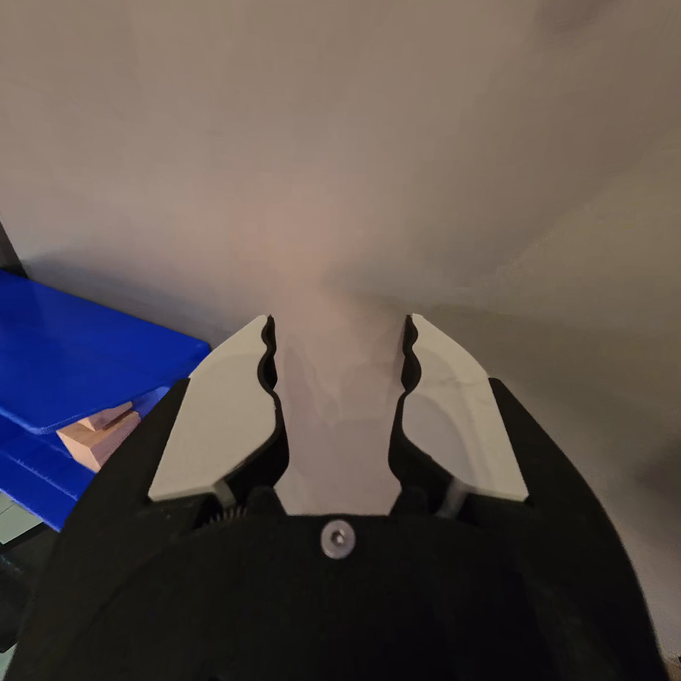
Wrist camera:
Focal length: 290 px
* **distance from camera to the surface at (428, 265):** 129 millimetres.
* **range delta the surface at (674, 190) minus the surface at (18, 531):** -3528 millimetres.
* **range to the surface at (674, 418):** 120 millimetres.
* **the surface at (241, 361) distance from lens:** 95 millimetres.
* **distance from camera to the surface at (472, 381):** 88 millimetres.
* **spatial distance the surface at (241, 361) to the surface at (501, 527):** 81 millimetres.
